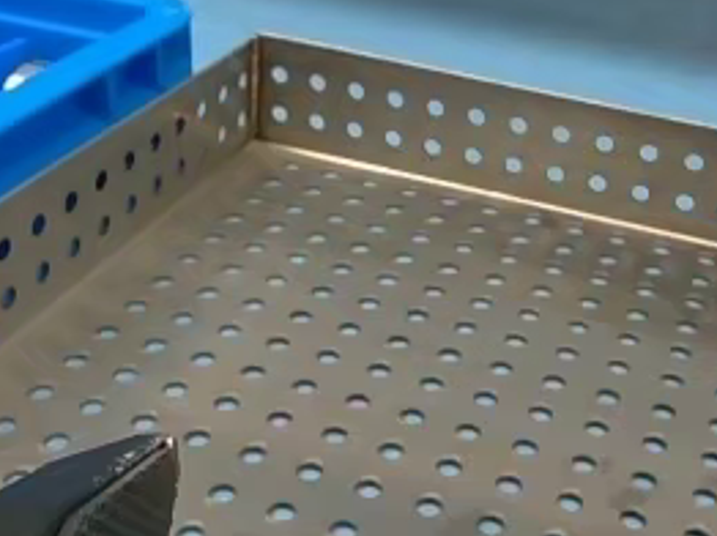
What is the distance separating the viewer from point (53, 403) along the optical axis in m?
0.28

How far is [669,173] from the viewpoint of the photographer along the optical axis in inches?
14.65

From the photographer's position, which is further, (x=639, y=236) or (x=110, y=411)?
(x=639, y=236)

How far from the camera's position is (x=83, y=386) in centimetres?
29.2

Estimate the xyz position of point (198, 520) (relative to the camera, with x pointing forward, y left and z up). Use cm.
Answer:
(25.2, 3.8, -6.0)

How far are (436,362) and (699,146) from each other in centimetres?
12.6

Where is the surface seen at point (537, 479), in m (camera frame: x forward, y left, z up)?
(0.272, -0.046, -0.054)

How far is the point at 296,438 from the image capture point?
0.28 meters

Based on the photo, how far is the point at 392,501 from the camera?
26.2 cm

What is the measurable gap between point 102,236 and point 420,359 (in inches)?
4.24

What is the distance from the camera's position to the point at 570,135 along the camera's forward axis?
14.96 inches

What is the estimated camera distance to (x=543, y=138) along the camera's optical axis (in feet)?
1.26

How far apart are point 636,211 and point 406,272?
0.293ft

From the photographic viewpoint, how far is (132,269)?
34.1 centimetres

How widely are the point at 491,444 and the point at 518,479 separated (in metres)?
0.01

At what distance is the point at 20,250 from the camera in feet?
1.00

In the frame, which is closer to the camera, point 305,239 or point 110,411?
point 110,411

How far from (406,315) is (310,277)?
0.119 ft

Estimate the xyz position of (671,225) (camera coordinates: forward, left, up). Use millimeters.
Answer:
(379, -110, 15)

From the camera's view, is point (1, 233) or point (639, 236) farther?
point (639, 236)

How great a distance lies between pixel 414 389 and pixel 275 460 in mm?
50
